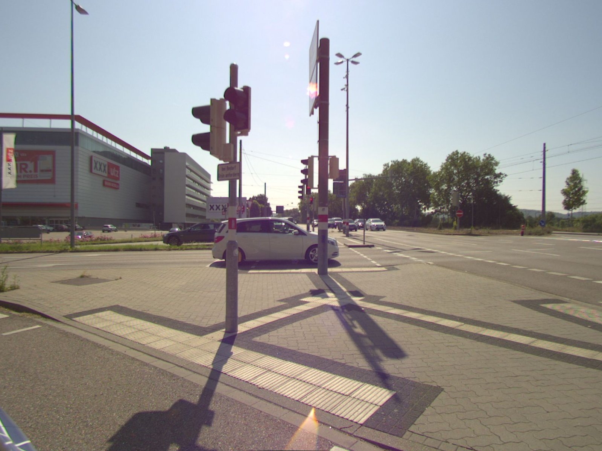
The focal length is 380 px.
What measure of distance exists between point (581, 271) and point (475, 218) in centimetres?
6466

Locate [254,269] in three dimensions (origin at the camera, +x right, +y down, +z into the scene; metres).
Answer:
(-1.40, 1.28, 11.26)

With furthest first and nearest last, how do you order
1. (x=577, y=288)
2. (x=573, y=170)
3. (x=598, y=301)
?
(x=573, y=170) → (x=577, y=288) → (x=598, y=301)

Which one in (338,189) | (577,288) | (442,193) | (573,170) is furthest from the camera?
(442,193)

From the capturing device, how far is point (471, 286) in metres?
7.48

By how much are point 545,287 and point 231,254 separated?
27.8 ft

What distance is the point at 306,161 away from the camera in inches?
399

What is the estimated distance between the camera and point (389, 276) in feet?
31.0

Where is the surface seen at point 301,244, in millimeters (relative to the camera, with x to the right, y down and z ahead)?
(9, 587, 12276)

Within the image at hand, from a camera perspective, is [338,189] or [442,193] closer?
[338,189]

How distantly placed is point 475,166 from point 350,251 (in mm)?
61957

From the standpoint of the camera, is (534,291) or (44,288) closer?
(534,291)

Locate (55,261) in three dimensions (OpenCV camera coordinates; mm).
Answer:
(-9178, 1285, 13756)

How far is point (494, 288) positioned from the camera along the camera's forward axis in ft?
23.9

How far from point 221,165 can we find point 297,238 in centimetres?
738

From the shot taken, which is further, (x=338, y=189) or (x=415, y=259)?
(x=338, y=189)

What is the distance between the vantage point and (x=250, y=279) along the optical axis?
910 centimetres

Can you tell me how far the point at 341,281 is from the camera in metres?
9.00

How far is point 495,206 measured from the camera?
66303mm

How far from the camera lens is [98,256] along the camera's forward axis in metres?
15.0

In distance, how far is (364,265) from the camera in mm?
11932

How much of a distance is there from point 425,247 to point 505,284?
10815mm

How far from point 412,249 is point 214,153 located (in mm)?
13464
